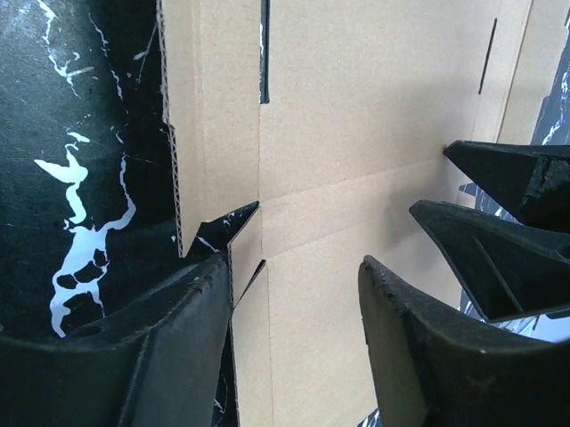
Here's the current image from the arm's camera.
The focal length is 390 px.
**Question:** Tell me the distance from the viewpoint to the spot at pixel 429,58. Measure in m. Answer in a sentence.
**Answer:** The spot at pixel 429,58 has a depth from the camera of 0.217 m.

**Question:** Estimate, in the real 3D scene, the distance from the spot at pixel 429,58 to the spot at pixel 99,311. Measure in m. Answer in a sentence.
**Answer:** Taking depth into account, the spot at pixel 429,58 and the spot at pixel 99,311 are 0.209 m apart.

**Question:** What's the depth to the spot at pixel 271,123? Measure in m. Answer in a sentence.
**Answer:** In camera coordinates, the spot at pixel 271,123 has a depth of 0.157 m.

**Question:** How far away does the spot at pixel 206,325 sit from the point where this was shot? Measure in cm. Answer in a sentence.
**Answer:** The spot at pixel 206,325 appears at a camera distance of 11.1 cm.

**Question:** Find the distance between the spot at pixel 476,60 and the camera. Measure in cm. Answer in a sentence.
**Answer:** The distance from the camera to the spot at pixel 476,60 is 25.5 cm.

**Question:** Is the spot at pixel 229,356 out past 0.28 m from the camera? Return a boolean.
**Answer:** false

